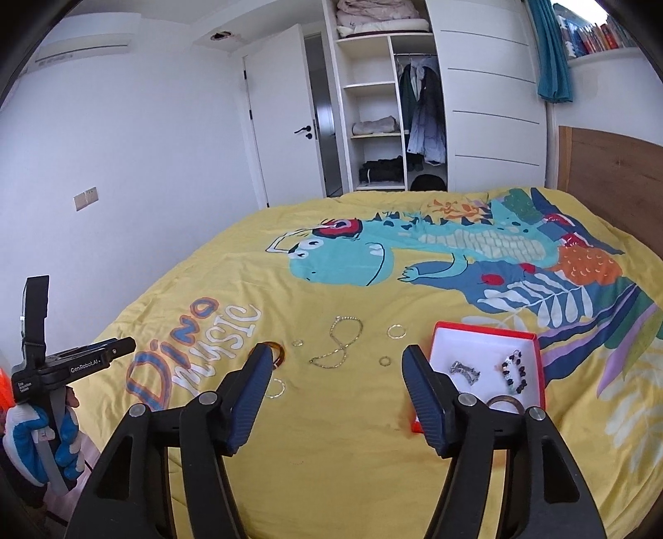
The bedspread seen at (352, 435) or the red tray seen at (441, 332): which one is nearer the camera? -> the bedspread
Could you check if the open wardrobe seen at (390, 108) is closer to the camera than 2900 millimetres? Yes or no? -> yes
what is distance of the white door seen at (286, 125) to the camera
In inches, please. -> ~72.4 inches
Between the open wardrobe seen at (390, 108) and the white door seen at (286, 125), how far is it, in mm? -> ~872 millimetres
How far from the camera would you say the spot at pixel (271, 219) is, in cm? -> ~122.8 centimetres
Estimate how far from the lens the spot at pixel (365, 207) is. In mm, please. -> ~1140 millimetres
